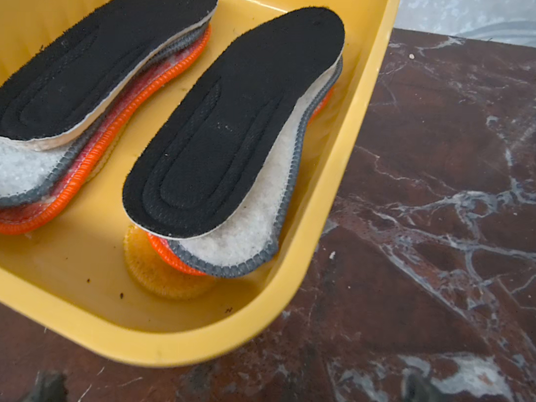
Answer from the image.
Operator: Report the depth value at the black insole seen at (65, 82).
Robot: approx. 8.4 inches
Operator: How far is the black insole seen at (65, 82) from the tool's pointing line, up or down, in the wrist camera image?
Robot: 2.2 inches up
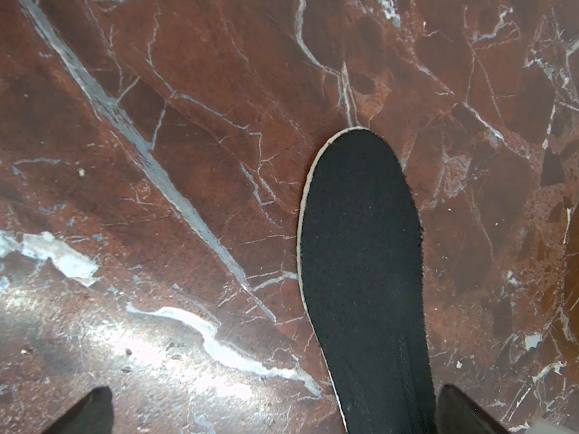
Operator: Report the depth value at the mid-floor black insole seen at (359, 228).
Robot: approx. 7.1 inches
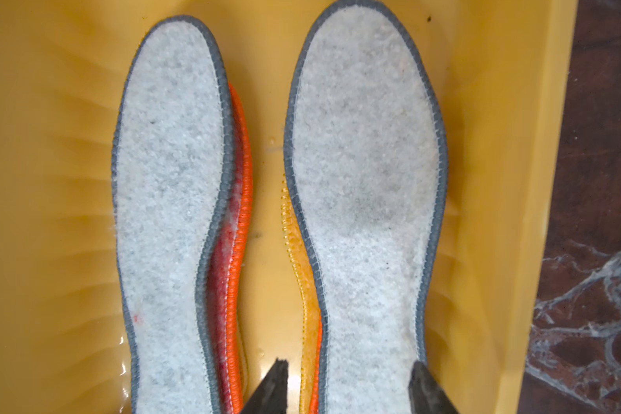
Operator: Report the depth value at the grey felt insole seen at (366, 165).
Robot: approx. 5.3 inches
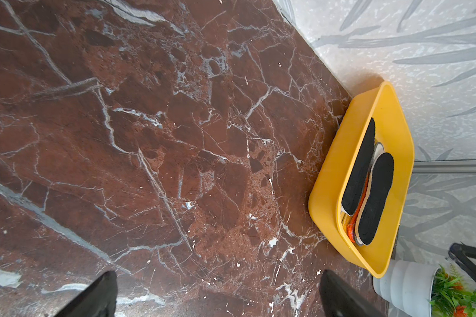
Operator: Report the depth value at the yellow box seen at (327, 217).
Robot: approx. 13.7 inches
